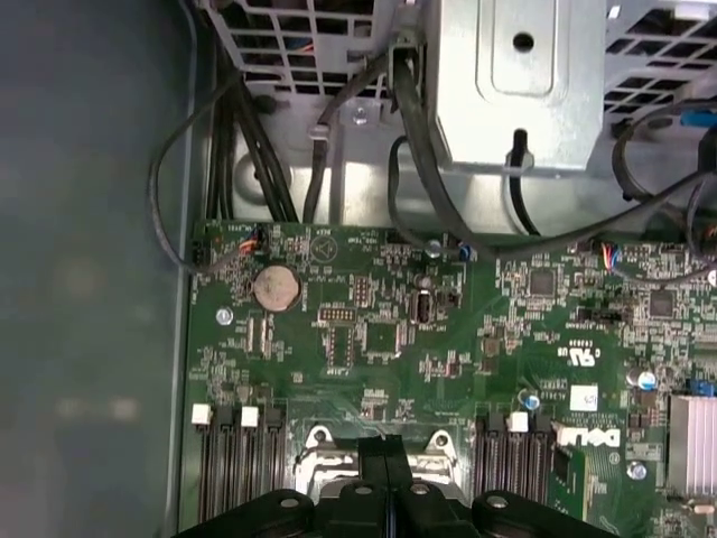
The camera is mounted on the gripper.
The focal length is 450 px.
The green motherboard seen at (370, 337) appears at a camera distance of 8.0 inches.
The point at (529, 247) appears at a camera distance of 7.8 inches.
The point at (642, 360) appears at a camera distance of 8.2 inches.
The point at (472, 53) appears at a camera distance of 4.9 inches.
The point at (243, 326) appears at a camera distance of 8.0 inches.
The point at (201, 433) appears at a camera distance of 7.8 inches.
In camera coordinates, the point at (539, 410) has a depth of 7.7 inches.
